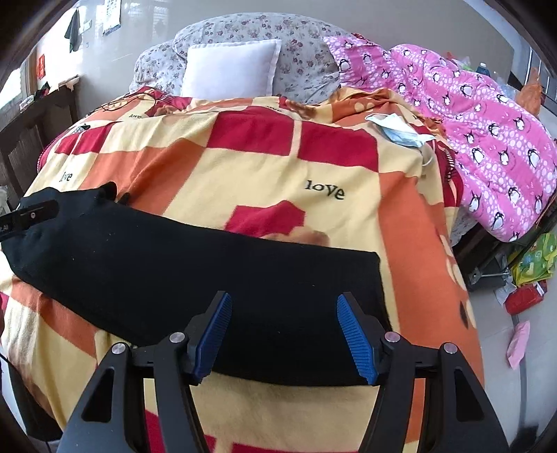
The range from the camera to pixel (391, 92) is 542 mm.
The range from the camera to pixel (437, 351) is 64 mm.
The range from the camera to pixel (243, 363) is 121 mm.
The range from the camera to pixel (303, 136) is 284 mm.
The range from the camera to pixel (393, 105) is 520 mm.
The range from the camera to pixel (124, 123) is 277 mm.
